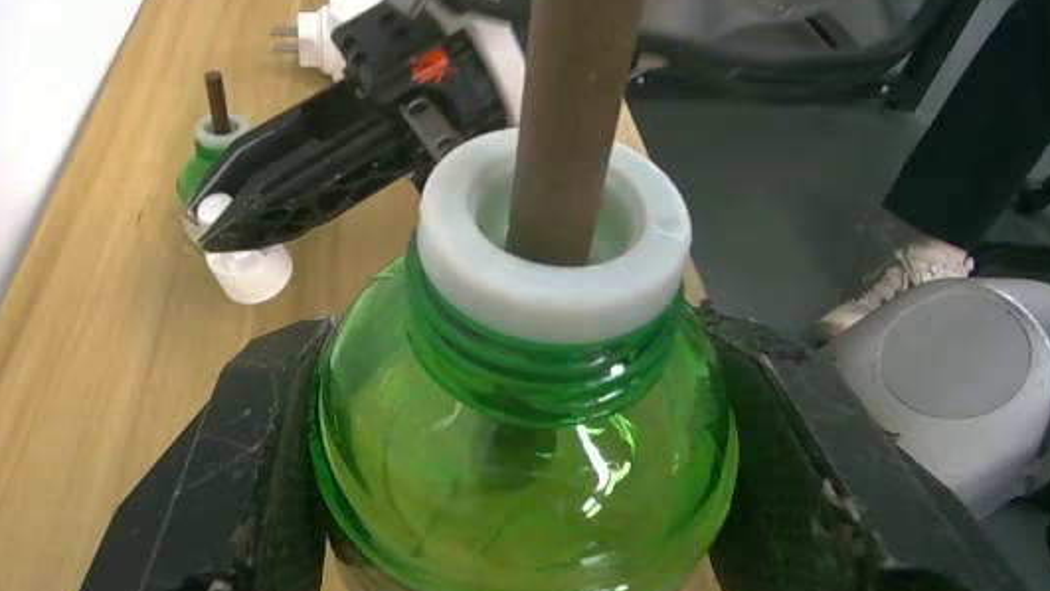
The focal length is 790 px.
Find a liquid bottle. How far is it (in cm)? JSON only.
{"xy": [523, 431], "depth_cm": 6.7}
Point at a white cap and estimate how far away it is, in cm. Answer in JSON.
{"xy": [517, 297], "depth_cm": 6.0}
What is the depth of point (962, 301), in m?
0.29
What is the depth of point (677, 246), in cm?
6.4
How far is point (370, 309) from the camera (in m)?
0.08
